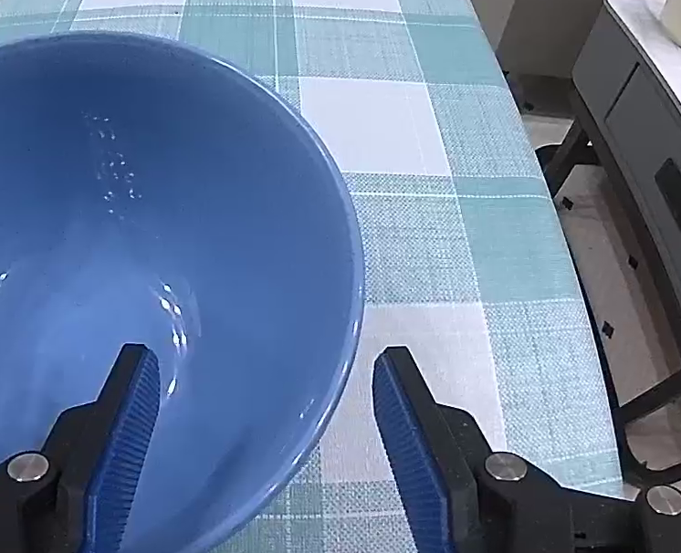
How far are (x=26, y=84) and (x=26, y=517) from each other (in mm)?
150

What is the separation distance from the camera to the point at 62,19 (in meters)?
0.319

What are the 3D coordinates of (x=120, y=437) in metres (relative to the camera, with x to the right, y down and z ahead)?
(-0.035, 0.027, 0.085)

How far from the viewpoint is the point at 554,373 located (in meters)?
0.237

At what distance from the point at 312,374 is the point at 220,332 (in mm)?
53

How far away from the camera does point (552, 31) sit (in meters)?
0.785

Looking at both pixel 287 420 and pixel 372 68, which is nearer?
pixel 287 420

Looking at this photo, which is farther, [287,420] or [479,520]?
[287,420]

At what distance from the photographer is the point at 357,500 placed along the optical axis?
0.201 metres

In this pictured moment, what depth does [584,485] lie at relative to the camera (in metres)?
0.212

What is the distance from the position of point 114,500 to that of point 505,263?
0.222 meters

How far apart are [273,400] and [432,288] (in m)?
0.126

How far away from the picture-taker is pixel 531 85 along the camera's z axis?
104.2 cm

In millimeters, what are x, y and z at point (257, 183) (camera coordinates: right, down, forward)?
(-24, -27, 164)

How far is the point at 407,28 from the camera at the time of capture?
350 mm

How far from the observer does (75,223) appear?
184mm

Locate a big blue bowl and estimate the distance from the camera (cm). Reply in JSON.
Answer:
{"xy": [57, 276], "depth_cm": 18.1}

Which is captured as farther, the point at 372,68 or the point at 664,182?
the point at 664,182
